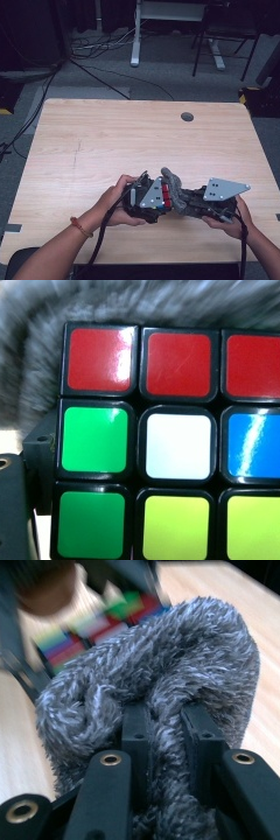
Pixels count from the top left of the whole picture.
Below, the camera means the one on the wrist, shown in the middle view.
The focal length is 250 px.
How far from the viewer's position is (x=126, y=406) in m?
0.071

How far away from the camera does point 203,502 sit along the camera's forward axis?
68 millimetres

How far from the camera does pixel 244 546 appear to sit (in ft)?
0.219

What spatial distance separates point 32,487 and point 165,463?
1.49 inches

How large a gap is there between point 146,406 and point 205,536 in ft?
0.128

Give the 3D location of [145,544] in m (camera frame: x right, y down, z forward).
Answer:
(0.001, 0.034, 0.069)

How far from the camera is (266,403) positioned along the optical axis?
7.0cm

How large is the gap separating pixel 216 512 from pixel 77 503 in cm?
3.8

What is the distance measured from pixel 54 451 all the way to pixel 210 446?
0.044 m

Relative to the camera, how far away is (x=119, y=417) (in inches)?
2.79

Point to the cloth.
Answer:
(25,350)

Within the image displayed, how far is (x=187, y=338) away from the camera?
7.0 centimetres

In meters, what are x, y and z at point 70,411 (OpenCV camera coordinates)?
(-0.020, -0.002, 0.071)

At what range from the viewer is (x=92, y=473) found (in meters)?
0.070

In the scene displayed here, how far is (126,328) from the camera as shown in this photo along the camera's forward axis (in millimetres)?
72
